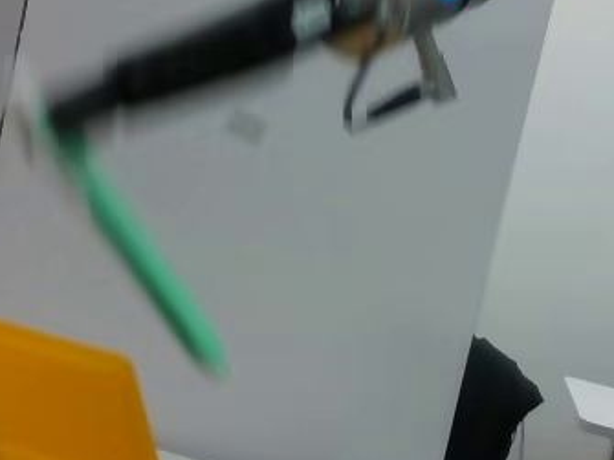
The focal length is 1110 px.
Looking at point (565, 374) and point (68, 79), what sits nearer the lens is point (68, 79).
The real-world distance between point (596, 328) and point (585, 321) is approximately 1.2 inches.
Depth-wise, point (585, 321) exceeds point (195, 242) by 70.9 inches.
